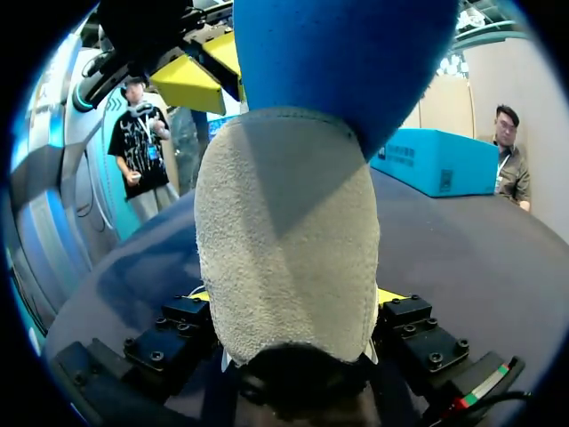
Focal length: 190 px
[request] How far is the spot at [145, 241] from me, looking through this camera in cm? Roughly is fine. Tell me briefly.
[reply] Estimated at 25cm.
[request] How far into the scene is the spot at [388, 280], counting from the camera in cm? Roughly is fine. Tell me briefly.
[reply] About 15cm.
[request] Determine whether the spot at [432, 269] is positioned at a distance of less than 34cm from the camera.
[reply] Yes.
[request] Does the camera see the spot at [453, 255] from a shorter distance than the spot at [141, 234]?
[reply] Yes.
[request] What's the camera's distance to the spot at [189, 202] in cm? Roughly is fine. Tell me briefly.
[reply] 44cm or so.
